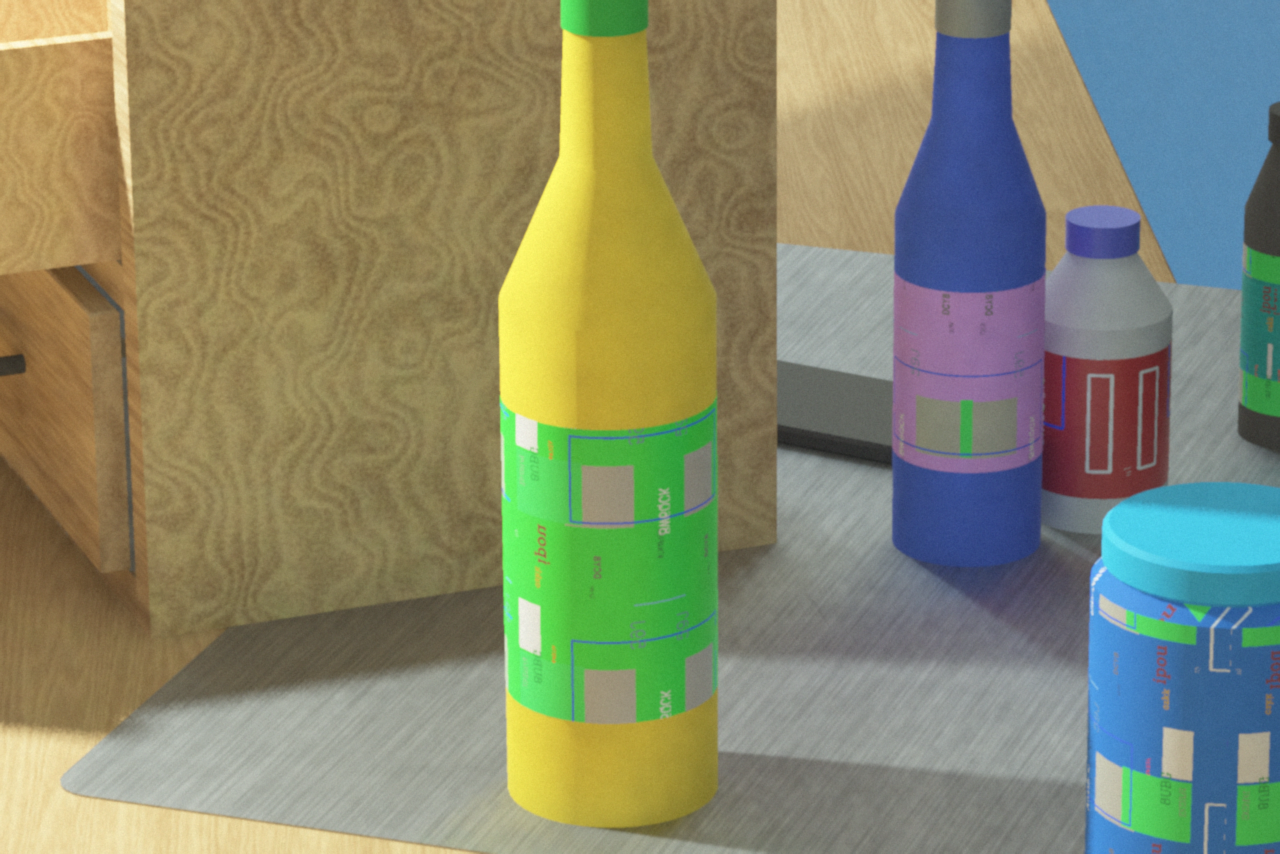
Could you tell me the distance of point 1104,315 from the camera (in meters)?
2.14

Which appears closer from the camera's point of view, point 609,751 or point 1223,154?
point 609,751

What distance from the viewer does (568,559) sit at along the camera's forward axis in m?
1.87

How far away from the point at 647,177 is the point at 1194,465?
18.42 inches

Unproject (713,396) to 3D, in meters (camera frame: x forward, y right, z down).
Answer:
(1.873, 0.026, -0.011)

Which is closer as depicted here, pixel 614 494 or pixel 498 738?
pixel 614 494

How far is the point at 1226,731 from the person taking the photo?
69.98 inches

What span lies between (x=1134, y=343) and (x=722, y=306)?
0.17 meters

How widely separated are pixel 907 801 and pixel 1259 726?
0.18m

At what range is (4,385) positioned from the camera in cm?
218.8

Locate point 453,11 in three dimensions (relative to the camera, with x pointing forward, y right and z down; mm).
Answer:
(2032, -71, -158)

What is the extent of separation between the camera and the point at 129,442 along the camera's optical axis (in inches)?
81.50

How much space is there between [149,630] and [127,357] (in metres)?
0.11

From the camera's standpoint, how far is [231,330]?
80.31 inches

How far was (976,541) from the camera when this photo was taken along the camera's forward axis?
2129mm

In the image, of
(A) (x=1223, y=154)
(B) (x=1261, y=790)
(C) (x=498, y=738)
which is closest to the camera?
(B) (x=1261, y=790)

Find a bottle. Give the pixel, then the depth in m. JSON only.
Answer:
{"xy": [969, 312], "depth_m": 2.096}

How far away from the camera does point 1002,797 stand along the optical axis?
75.60 inches
